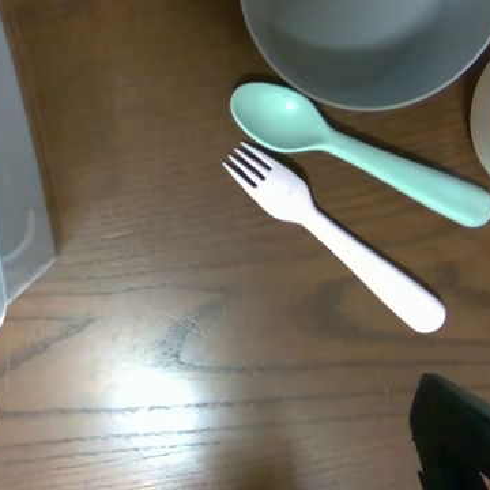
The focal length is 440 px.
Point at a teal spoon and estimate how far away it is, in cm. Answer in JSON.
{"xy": [275, 115], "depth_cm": 23.8}
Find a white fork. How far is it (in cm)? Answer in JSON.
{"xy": [275, 188], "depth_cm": 24.8}
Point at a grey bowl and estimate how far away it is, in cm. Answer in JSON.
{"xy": [369, 53], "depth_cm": 23.9}
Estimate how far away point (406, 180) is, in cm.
24.4
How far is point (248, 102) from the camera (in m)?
0.238
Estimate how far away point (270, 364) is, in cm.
27.3
